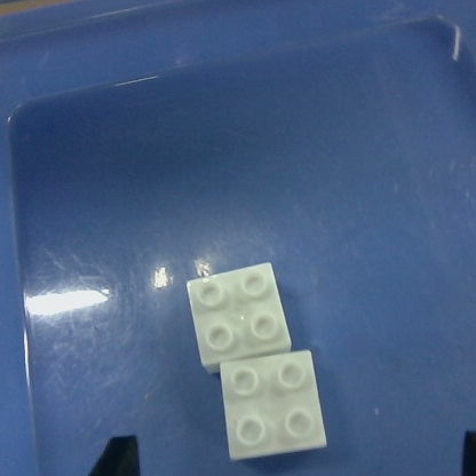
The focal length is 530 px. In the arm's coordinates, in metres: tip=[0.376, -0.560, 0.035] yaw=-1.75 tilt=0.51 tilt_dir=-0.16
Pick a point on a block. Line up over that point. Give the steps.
Block: at (272, 410)
Spot straight below the gripper: (295, 449)
Gap right in the picture ≈ -0.006 m
Gap up in the picture ≈ 0.012 m
Picture right, in the arm's axes = (cos(yaw), sin(yaw)) = (cos(-1.75), sin(-1.75)) = (-0.178, -0.984)
Picture up, in the arm's axes = (-sin(yaw), cos(yaw)) = (0.984, -0.178)
Move = gap right × picture right + gap up × picture up = -0.006 × (-0.178, -0.984) + 0.012 × (0.984, -0.178) = (0.013, 0.004) m
Goal = tip + move = (0.376, -0.560) + (0.013, 0.004) = (0.389, -0.556) m
Distance to move = √(0.013² + 0.004²) = 0.014 m
Lined up already (within 0.02 m)? 0.014 < 0.02, so yes
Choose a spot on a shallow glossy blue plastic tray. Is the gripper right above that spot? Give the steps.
Shallow glossy blue plastic tray: at (407, 143)
Spot straight below the gripper: (295, 449)
Gap right in the picture ≈ 0.056 m
Gap up in the picture ≈ 0.126 m
Picture right, in the arm's axes = (cos(yaw), sin(yaw)) = (cos(-1.75), sin(-1.75)) = (-0.178, -0.984)
Picture up, in the arm's axes = (-sin(yaw), cos(yaw)) = (0.984, -0.178)
Move = gap right × picture right + gap up × picture up = 0.056 × (-0.178, -0.984) + 0.126 × (0.984, -0.178) = (0.114, -0.078) m
Goal = tip + move = (0.376, -0.560) + (0.114, -0.078) = (0.490, -0.638) m
Distance to move = √(0.114² + (-0.078)²) = 0.138 m
Lined up (within 0.02 m)? 0.138 ≥ 0.02, so no
